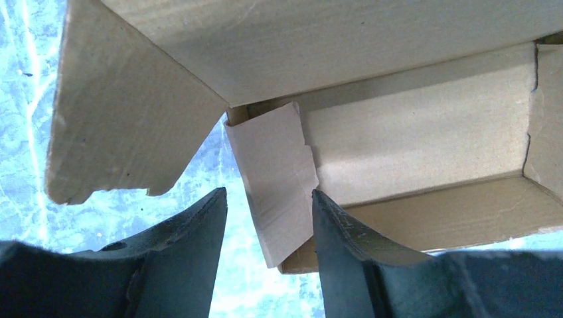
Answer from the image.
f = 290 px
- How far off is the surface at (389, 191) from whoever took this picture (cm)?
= 20.1
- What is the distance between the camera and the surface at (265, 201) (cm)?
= 15.7
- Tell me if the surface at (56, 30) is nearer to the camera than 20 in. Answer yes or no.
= Yes
